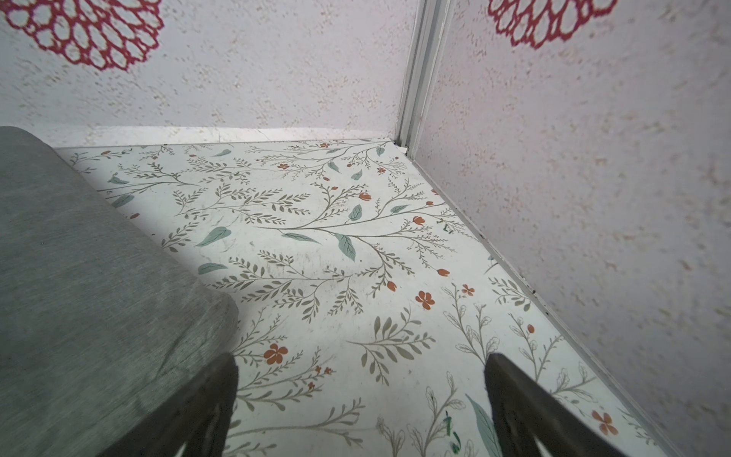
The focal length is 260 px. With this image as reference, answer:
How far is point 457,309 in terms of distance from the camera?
0.740 ft

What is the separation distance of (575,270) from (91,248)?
0.424m

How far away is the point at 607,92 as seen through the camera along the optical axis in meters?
0.229

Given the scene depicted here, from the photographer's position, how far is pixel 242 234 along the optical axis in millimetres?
262

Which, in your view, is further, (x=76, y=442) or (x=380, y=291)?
(x=380, y=291)

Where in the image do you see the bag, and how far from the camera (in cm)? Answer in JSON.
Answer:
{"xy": [79, 276], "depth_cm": 16.4}

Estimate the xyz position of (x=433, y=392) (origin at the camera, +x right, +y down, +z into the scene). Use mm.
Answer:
(49, 107, 175)

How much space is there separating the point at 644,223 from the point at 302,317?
292mm

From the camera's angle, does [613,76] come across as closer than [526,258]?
Yes

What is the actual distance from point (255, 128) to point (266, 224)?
0.249m

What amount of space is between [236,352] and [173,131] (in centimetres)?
38.4

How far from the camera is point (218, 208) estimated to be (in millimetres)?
287

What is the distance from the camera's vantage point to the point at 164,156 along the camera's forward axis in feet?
1.150

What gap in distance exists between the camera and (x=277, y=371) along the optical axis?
174mm

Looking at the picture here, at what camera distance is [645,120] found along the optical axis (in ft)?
0.678

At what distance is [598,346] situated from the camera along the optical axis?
0.252m

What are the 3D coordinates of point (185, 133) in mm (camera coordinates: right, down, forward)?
(-286, -139, 414)

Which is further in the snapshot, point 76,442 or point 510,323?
point 510,323
